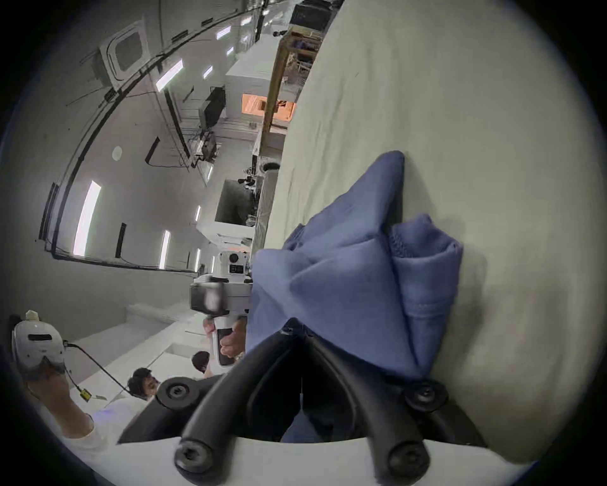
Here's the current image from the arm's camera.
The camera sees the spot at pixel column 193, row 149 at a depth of 5.49 m.
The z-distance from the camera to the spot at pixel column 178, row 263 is 6.12 m.
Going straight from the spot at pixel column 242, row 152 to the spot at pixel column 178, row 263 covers 5.36 m.
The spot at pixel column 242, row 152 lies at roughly 6.82 m from the camera.
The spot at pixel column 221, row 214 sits 6.92 m from the camera.
